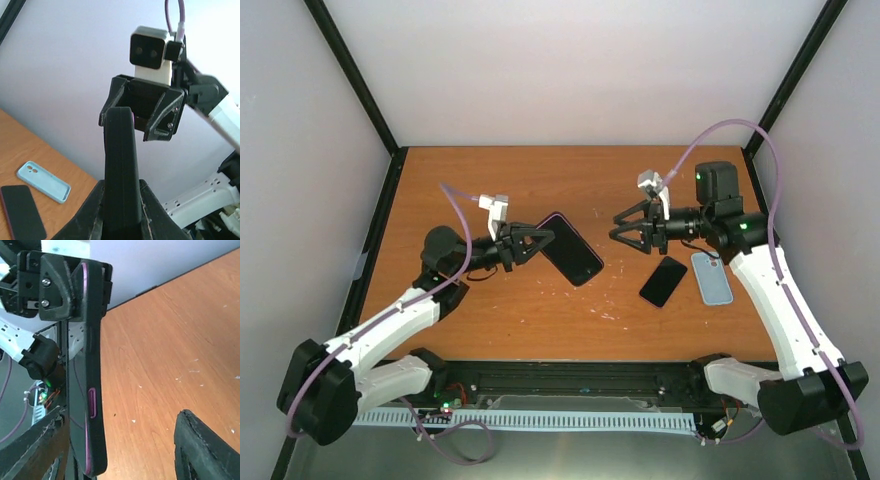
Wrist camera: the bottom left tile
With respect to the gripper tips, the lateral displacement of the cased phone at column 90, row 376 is 2.1 centimetres left.
